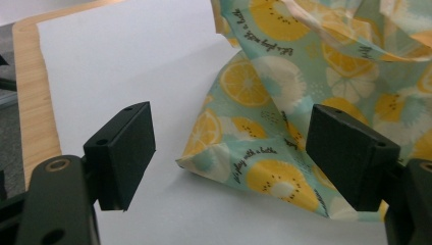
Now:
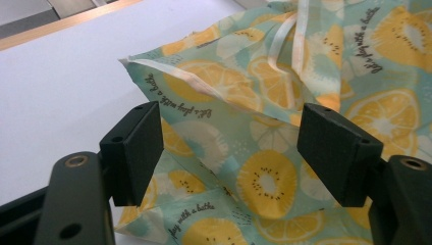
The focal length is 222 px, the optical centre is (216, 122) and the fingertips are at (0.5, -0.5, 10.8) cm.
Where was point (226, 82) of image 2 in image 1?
[320, 11]
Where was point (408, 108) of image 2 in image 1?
out of view
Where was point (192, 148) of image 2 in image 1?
[267, 87]
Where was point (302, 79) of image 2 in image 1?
[393, 19]
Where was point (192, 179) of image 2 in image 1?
[253, 126]
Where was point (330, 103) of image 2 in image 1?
[428, 39]
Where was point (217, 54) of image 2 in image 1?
out of view
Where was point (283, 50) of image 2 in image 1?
out of view
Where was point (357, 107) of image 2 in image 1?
out of view
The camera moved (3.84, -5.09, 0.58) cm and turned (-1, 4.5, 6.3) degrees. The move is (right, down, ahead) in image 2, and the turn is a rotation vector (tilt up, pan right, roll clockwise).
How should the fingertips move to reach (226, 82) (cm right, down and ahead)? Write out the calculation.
In image 1: (320, 11)
Lens distortion: small
With the camera's turn undone = (320, 11) rotated by (1, -4.5, -6.3) degrees = (288, 0)
Disparity in y = 0 - 82 = -82 px
Pixels from centre = 0 - 122 = -122 px
Depth = (focal length * move down - pixels from centre * move ahead) / disparity = (222 * (-5.09) - (-122) * 0.58) / (-82) = (-1129.98 - (-70.76)) / (-82) = -1059.22 / (-82) = 12.9 cm
Right of the camera = (x - centre x) * depth / focal length = (226 - 216) * 12.9 / 222 = 0.6 cm
Down from the camera = (y - centre y) * depth / focal length = (82 - 122) * 12.9 / 222 = -2.3 cm
From the fingertips = (right, down, depth) - fingertips = (0.6, -2.3, 12.9) - (0.5, -0.5, 10.8) = (0.1, -1.8, 2.1) cm
Is that point where the fingertips would close? no
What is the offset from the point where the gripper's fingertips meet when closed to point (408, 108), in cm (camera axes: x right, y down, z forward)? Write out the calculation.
In image 1: out of view, so can't triangulate
Estimated depth: about 13.1 cm
Right of the camera: about 11.5 cm
Down from the camera: about -0.8 cm
From the fingertips = (right, down, depth) - fingertips = (11.5, -0.8, 13.1) - (0.5, -0.5, 10.8) = (11.0, -0.3, 2.3) cm
Is that point where the fingertips would close? no
